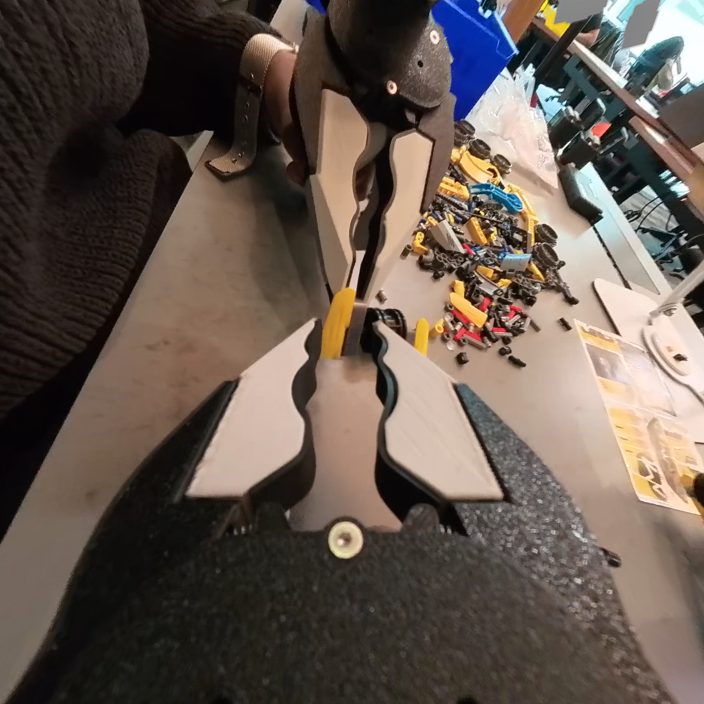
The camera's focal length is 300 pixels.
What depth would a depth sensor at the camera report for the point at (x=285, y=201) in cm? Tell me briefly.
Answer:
24.3 cm or so.
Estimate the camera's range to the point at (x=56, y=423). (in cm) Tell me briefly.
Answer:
Around 13.0 cm.
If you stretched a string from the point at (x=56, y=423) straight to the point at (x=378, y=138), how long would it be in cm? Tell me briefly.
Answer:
~21.7 cm
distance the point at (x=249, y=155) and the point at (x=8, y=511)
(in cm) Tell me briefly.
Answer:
Close to 25.7 cm.
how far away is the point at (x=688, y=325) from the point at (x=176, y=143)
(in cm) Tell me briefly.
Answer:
It comes to 74.0 cm.
